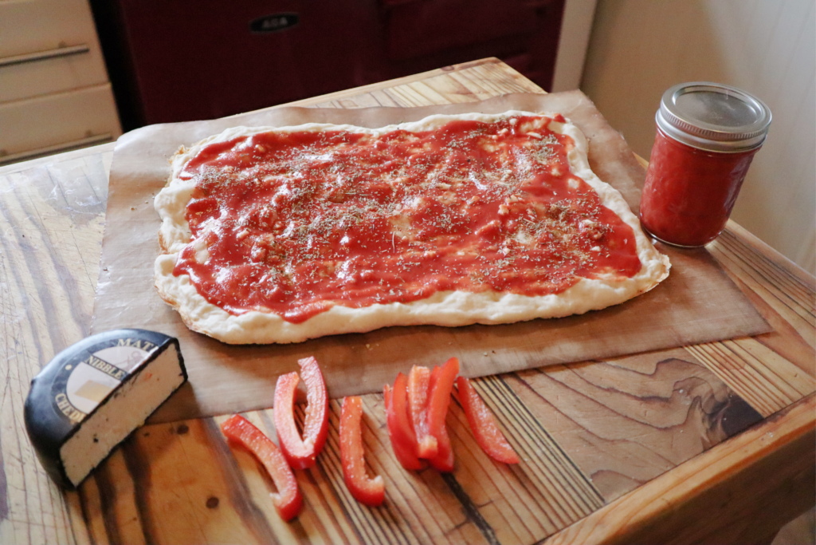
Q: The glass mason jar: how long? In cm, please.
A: 10.5
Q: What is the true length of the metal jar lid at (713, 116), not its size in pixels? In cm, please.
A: 6.8
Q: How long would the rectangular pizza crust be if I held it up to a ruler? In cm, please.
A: 31.4
